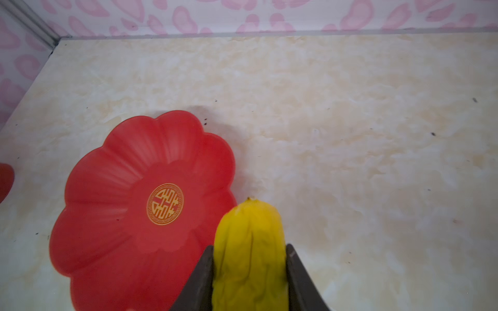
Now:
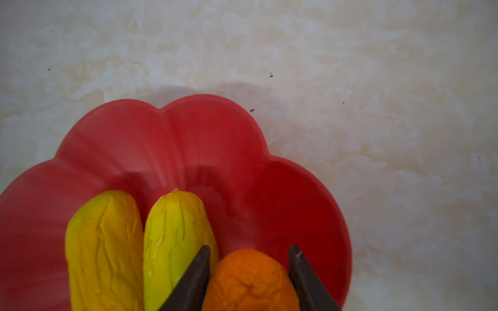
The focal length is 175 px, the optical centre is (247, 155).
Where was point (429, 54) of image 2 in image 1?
[295, 84]
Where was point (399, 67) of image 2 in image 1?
[280, 91]
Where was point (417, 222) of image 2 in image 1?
[286, 164]
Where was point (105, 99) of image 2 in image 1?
[122, 121]
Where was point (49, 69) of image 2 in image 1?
[87, 107]
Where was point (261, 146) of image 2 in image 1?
[200, 129]
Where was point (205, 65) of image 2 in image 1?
[180, 98]
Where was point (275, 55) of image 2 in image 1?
[218, 90]
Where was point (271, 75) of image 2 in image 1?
[216, 100]
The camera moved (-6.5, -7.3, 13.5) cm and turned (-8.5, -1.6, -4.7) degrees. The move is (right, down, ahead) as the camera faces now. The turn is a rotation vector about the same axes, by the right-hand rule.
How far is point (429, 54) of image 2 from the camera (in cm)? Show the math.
In image 1: (295, 84)
Lens distortion: small, but non-square pixels can throw off triangulation
Estimated depth ≈ 16.8 cm
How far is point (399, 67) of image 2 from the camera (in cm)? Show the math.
In image 1: (280, 91)
Lens distortion: small
With the camera's turn undone = (280, 91) rotated by (8.5, 1.6, 4.7) degrees = (294, 63)
Disparity in x = 294 - 399 = -105 px
Pixels from centre = 294 - 247 = 47 px
Depth = (focal length · move right - pixels from centre · move ahead) / disparity = (175 · (-6.5) - 47 · 13.5) / (-105) = (-1137.5 - 634.5) / (-105) = -1772 / (-105) = 16.9 cm
